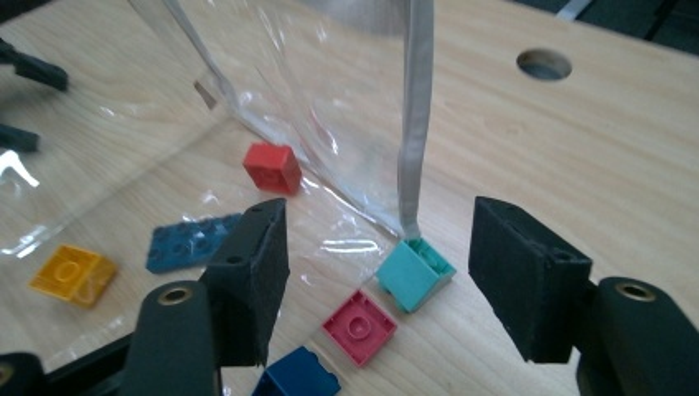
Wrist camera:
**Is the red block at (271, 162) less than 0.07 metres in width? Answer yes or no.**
yes

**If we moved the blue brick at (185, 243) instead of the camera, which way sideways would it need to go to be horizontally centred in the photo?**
right

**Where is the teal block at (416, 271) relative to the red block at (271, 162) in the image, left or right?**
right

